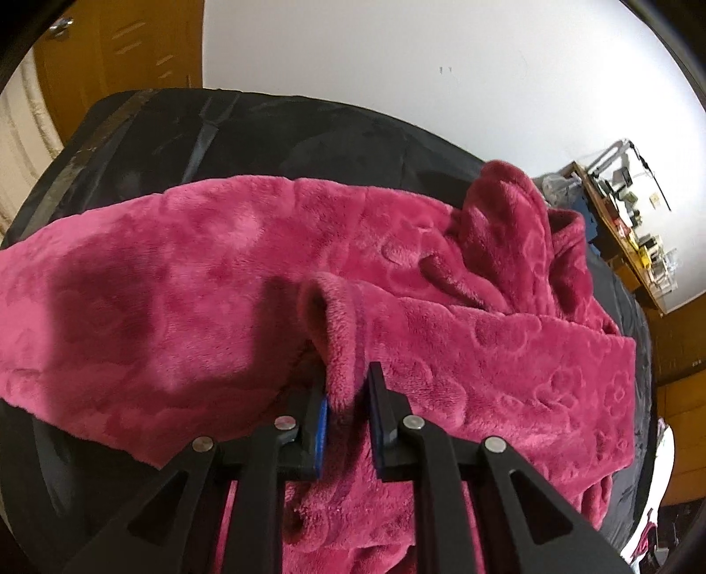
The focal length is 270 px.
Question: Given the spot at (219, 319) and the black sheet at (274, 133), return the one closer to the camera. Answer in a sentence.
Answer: The spot at (219, 319) is nearer the lens.

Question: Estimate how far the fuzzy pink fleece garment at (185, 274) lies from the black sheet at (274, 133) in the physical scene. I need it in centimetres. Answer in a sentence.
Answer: I get 16.6 centimetres.

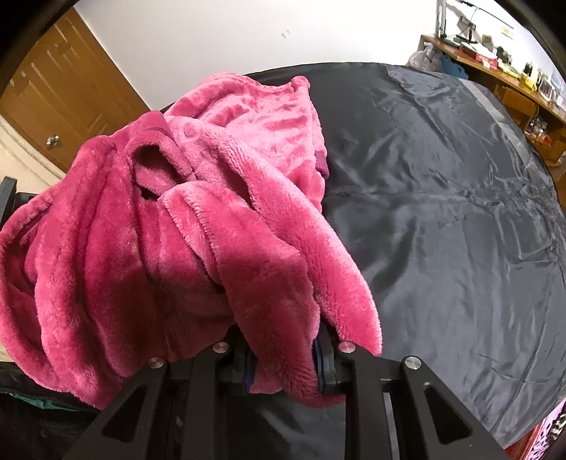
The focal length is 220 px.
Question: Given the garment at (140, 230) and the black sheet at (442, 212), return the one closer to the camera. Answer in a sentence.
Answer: The garment is nearer the lens.

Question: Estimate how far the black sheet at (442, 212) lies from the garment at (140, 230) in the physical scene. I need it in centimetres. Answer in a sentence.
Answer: I get 27.0 centimetres.

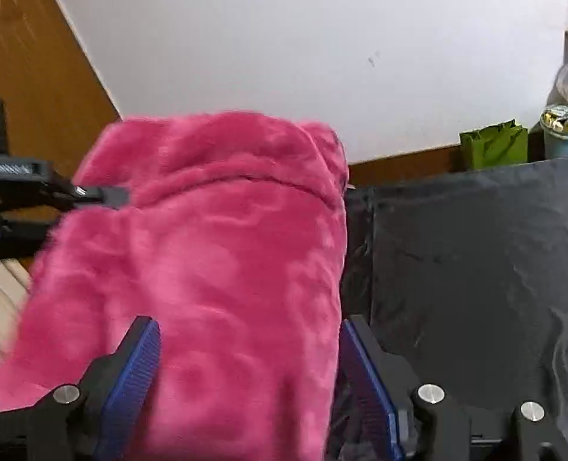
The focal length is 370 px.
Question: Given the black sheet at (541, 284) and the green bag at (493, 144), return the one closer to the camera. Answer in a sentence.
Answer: The black sheet is nearer the lens.

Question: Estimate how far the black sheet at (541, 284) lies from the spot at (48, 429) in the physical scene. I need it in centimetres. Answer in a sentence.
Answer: I get 35.7 centimetres.

